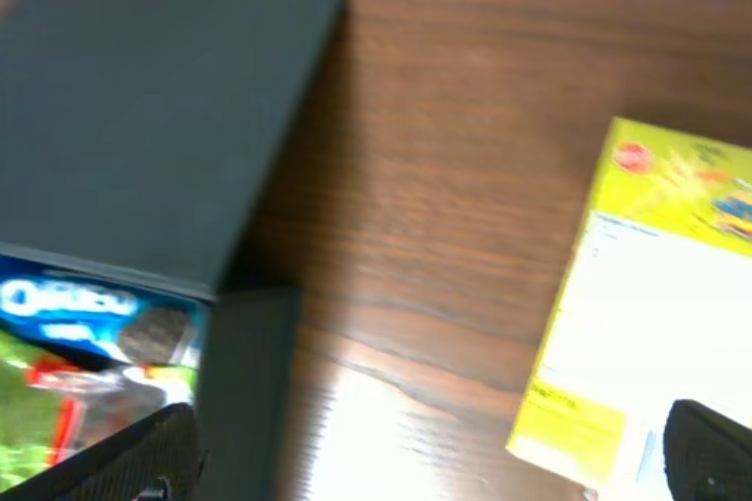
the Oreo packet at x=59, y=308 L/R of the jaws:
left
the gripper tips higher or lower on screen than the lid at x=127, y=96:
lower
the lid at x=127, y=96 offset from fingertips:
14.4 cm left, then 4.9 cm up, then 16.9 cm forward
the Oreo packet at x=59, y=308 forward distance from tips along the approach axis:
13.9 cm
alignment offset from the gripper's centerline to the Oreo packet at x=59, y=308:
18.8 cm left, then 5.1 cm down
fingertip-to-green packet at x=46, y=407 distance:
26.4 cm
